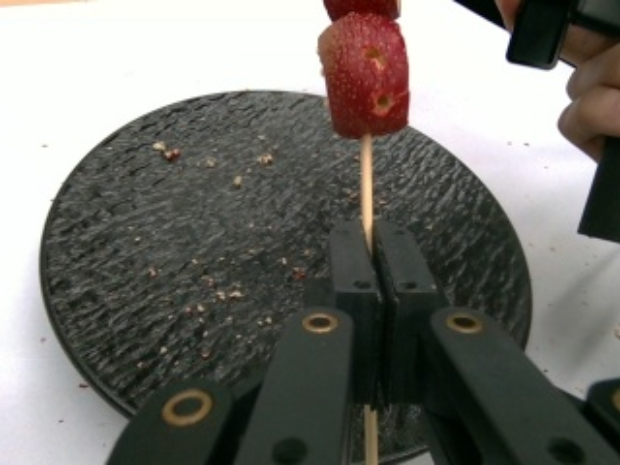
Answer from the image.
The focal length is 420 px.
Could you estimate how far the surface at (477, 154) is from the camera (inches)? 11.4 in
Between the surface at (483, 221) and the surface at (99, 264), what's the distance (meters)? 0.177 m
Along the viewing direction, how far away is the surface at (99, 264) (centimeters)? 16.3 cm
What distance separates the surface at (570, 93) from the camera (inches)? 5.9 in
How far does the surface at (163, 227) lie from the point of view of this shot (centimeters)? 18.7 cm
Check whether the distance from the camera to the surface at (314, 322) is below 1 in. no
